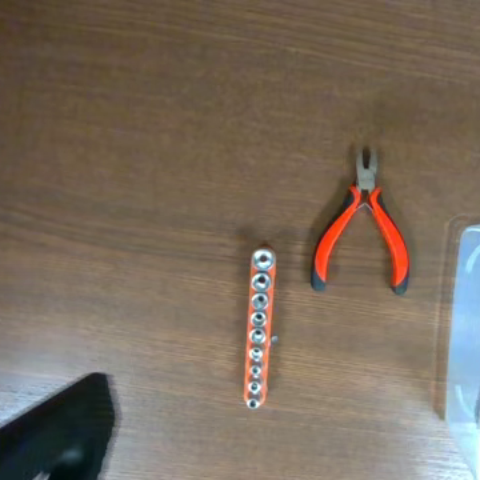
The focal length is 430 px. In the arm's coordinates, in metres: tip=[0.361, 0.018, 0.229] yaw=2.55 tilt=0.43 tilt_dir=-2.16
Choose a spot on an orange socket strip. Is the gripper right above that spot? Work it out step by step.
Orange socket strip: pixel (263, 262)
Going straight down, the gripper lands at: (298, 276)
Offset right in the picture ≈ -0.025 m
Offset up in the picture ≈ 0.012 m
Picture right, in the arm's axes = (cos(yaw), sin(yaw)) = (cos(2.55), sin(2.55)) = (-0.830, 0.558)
Picture up, in the arm's axes = (-sin(yaw), cos(yaw)) = (-0.558, -0.830)
Move = offset right · picture right + offset up · picture up = -0.025 · (-0.830, 0.558) + 0.012 · (-0.558, -0.830) = (0.014, -0.024) m
Goal = tip + move = (0.361, 0.018) + (0.014, -0.024) = (0.375, -0.006) m
Distance to move = √(0.014² + (-0.024)²) = 0.028 m
Lined up (within 0.02 m)? 0.028 ≥ 0.02, so no
